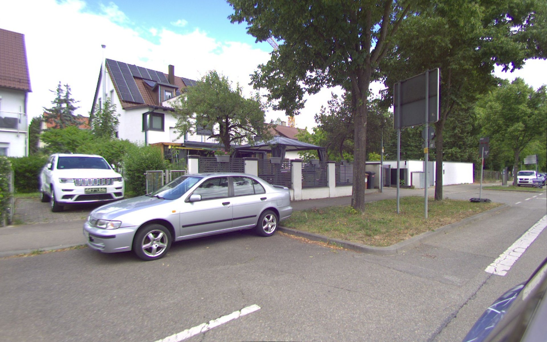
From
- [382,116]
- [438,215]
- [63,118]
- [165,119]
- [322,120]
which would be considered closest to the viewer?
[438,215]

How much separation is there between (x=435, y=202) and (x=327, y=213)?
248 inches

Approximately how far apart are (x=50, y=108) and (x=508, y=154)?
193 feet

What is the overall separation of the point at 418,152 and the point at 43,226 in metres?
36.2

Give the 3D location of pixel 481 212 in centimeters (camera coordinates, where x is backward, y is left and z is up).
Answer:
(-916, -687, -140)

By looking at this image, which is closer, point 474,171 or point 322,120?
point 322,120

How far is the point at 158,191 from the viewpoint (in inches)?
229

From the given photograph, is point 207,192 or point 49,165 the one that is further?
point 49,165

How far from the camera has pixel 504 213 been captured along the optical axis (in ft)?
31.6

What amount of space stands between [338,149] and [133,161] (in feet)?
48.1

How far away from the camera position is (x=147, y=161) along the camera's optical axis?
34.1ft

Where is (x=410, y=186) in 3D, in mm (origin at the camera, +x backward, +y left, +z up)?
(-20894, -10414, -1317)

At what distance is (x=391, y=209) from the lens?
365 inches

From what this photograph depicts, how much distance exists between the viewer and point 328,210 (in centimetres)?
922

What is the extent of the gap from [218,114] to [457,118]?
105ft

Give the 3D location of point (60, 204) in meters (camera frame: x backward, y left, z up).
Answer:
(-8.24, 6.11, -1.04)

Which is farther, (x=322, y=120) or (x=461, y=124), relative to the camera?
(x=461, y=124)

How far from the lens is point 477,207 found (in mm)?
10321

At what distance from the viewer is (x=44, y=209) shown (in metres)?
8.75

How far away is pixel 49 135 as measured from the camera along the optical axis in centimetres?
1371

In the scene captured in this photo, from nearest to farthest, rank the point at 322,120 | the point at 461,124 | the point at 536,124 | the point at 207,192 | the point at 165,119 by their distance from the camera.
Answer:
the point at 207,192
the point at 322,120
the point at 165,119
the point at 536,124
the point at 461,124

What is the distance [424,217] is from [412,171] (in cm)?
1535

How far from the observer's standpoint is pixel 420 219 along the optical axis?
7637 millimetres
